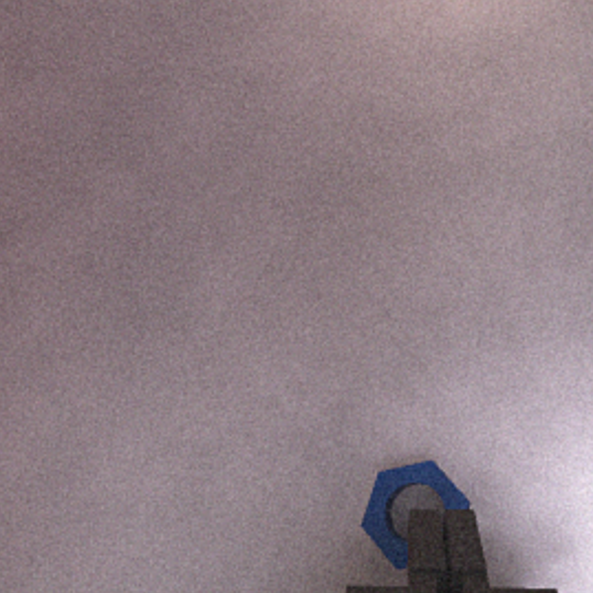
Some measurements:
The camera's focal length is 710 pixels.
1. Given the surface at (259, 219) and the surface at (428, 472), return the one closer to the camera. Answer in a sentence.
When the surface at (259, 219) and the surface at (428, 472) are compared by distance to the camera, the closer is the surface at (428, 472).
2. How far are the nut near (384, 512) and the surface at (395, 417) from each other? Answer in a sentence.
distance from the nut near (384, 512) to the surface at (395, 417) is roughly 30 millimeters
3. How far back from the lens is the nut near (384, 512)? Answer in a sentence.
The nut near (384, 512) has a depth from the camera of 187 millimeters.
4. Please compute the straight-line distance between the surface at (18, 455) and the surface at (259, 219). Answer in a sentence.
The surface at (18, 455) and the surface at (259, 219) sit about 104 millimeters from each other.
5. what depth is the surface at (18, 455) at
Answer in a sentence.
In camera coordinates, the surface at (18, 455) has a depth of 235 millimeters.
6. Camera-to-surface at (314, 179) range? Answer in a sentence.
The camera is separated from the surface at (314, 179) by 236 millimeters.
